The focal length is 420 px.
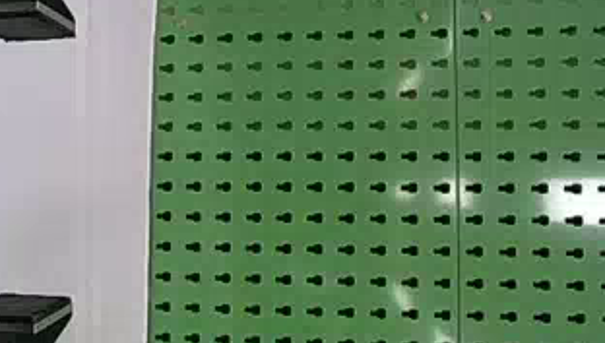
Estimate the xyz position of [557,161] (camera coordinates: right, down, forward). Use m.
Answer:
(0.395, -0.015, 0.688)

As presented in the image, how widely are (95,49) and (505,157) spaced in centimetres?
66.0

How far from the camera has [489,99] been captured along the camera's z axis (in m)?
0.691

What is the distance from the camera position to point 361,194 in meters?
0.684

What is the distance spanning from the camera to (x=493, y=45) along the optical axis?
0.695 metres

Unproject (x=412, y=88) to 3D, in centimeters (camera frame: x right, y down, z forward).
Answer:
(17.4, -13.4, 69.1)

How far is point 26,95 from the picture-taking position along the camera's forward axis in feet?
1.739

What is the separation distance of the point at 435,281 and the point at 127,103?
22.25 inches

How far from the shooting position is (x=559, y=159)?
27.10 inches

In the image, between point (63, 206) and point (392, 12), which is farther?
point (392, 12)

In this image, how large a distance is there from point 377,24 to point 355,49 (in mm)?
54

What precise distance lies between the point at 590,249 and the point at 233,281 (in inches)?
21.87

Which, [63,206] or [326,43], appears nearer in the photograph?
[63,206]

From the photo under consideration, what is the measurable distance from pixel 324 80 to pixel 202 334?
1.510ft

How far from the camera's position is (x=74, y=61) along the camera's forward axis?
0.581 metres

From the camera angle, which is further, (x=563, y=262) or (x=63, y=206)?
(x=563, y=262)

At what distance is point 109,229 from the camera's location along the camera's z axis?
2.037 ft

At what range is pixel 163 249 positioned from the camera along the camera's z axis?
0.684 metres

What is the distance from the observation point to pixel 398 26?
2.278 feet

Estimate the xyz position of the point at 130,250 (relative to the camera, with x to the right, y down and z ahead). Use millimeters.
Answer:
(-274, 127, 646)

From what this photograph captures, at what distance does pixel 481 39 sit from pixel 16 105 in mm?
700
